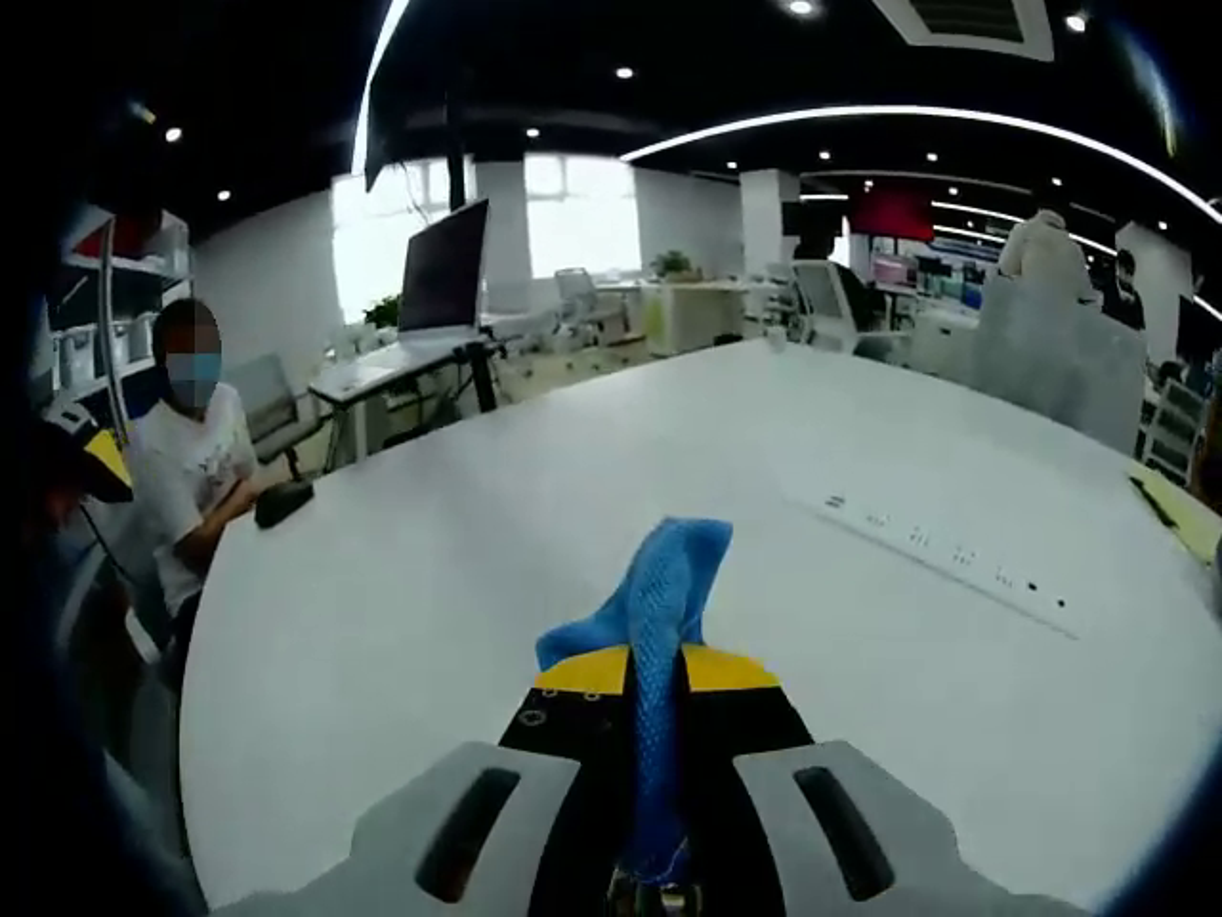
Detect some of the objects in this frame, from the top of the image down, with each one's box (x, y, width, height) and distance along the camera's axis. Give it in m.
- black monitor: [399, 199, 90, 133], 0.592 m
- green potted plant: [651, 250, 50, 33], 3.771 m
- office chair: [789, 260, 120, 99], 1.639 m
- office chair: [554, 267, 74, 83], 3.760 m
- white desk: [598, 281, 183, 74], 3.441 m
- green potted plant: [365, 294, 36, 35], 2.077 m
- white desk: [309, 331, 172, 131], 0.475 m

